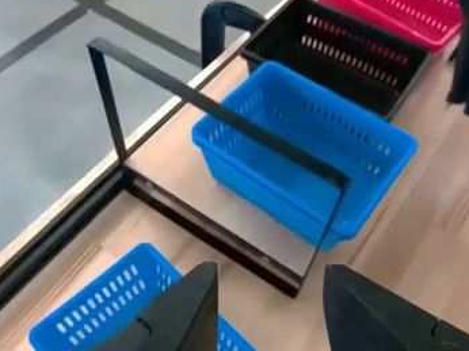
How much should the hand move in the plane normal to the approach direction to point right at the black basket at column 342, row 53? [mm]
It's 101 millimeters right and 52 millimeters up in the gripper's frame.

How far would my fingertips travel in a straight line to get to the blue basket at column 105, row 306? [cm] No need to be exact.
Looks like 29 centimeters.

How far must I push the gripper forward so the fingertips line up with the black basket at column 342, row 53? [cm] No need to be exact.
41 centimeters in the pointing direction.

